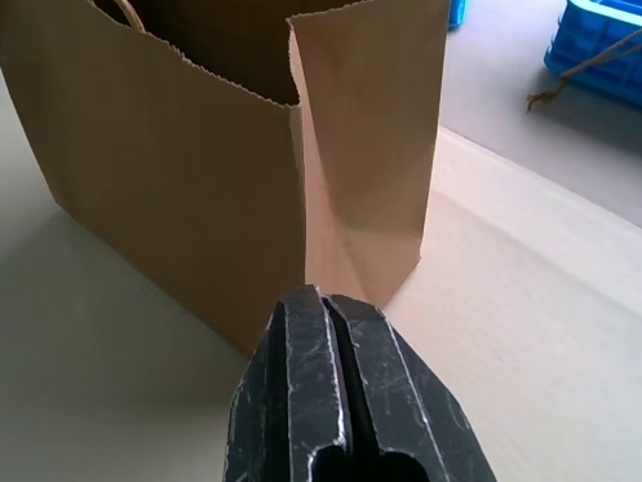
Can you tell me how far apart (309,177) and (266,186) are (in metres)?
0.014

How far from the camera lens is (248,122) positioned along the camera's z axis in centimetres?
14.7

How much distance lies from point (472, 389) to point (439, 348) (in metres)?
0.024

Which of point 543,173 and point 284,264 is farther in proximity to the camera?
point 543,173

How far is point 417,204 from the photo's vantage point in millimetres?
239

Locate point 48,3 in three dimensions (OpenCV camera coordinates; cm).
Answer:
(-9.7, -8.5, 17.6)

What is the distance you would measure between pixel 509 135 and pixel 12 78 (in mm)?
297

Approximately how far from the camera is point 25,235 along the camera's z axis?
276 mm

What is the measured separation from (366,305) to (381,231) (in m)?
0.141

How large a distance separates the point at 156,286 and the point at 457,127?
0.746 ft

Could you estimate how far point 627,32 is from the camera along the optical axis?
351 mm

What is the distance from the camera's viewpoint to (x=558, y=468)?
0.206m

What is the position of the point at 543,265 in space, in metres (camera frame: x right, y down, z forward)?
(0.117, 0.013, 0.278)

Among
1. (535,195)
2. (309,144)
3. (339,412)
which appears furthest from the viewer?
(535,195)

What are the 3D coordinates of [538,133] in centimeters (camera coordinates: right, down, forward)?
(14.5, -7.2, 35.3)

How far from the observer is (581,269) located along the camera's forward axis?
277mm

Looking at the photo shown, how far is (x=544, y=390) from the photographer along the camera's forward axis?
0.229 meters

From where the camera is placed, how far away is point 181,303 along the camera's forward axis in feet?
0.824

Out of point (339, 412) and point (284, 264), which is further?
point (284, 264)

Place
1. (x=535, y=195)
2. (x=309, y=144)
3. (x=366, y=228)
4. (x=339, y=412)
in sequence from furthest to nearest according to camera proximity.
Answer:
(x=535, y=195)
(x=366, y=228)
(x=309, y=144)
(x=339, y=412)

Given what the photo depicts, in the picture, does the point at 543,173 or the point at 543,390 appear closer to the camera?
the point at 543,390

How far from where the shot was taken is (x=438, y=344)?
0.249m

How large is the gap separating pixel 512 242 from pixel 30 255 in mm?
264
